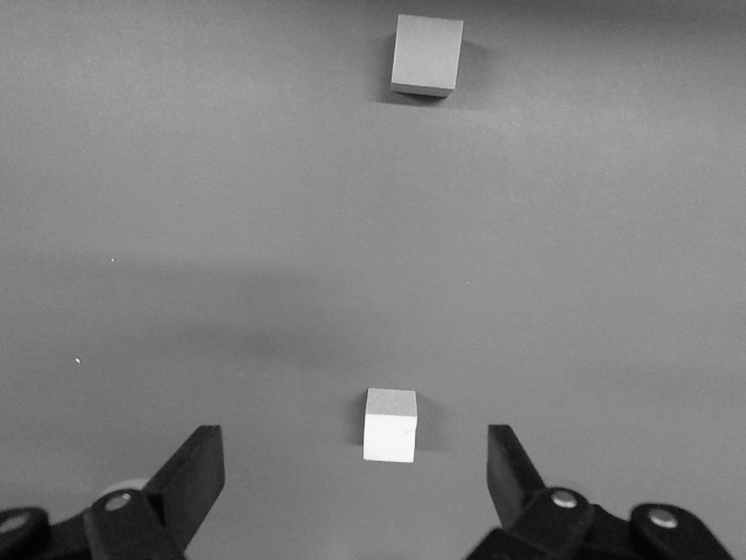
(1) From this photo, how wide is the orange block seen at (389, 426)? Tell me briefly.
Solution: Maybe 60 mm.
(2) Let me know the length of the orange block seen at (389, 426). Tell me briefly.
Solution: Maybe 84 mm.
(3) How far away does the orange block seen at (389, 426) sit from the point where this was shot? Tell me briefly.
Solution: Maybe 512 mm.
